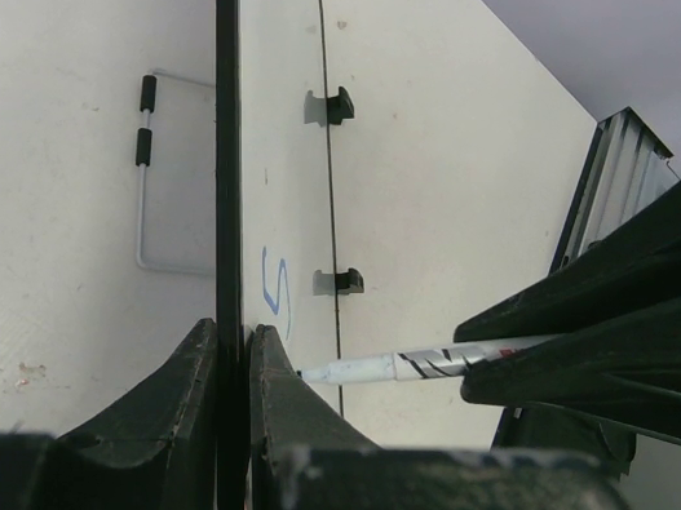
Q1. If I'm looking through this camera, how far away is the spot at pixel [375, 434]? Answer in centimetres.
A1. Approximately 44.0 centimeters

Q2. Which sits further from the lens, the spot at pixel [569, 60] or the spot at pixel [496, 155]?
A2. The spot at pixel [569, 60]

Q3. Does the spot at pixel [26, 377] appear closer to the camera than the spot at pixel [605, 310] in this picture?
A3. Nope

